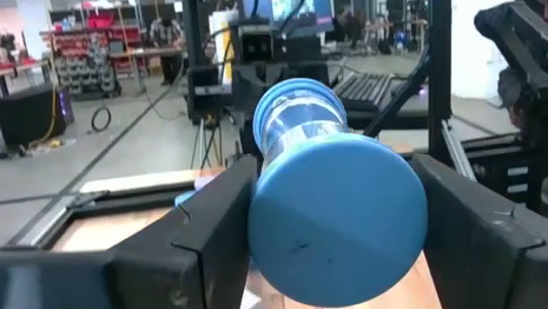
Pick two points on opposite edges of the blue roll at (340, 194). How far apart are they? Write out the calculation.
Actual size ≈ 4.0 cm
Opposite edges: (255, 190), (426, 199)
Size in the image = sqrt((426 - 255)^2 + (199 - 190)^2) = 171 px
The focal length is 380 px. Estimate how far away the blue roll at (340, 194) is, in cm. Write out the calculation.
Depth = focal length * actual size / size in the image = 380 * 4.0 / 171 = 8.9 cm
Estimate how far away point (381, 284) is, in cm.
9.2
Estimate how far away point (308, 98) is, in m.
0.14
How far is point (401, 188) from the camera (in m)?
0.09
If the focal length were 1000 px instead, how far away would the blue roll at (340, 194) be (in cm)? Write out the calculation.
Depth = focal length * actual size / size in the image = 1000 * 4.0 / 171 = 23.4 cm
